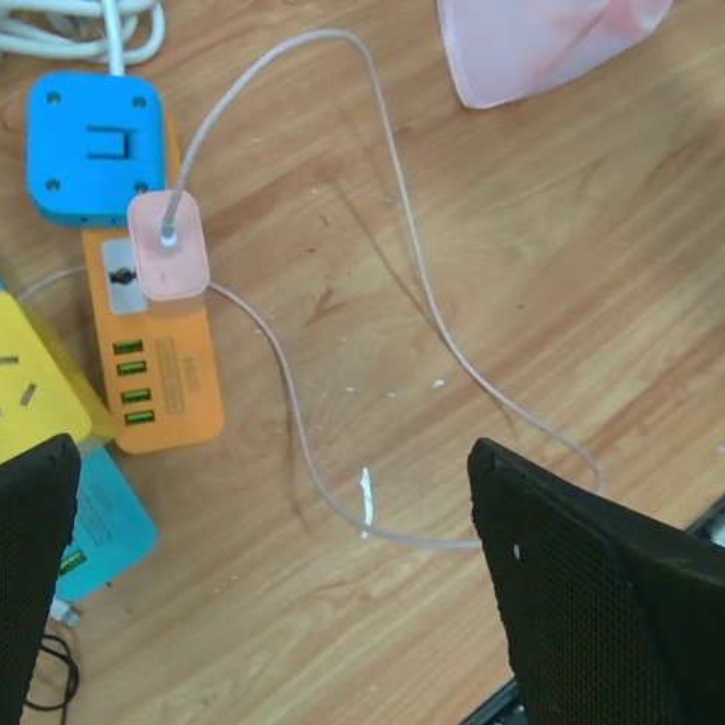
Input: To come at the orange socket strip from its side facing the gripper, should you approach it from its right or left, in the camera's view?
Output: Right.
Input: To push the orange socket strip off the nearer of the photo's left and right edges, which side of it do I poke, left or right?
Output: Right.
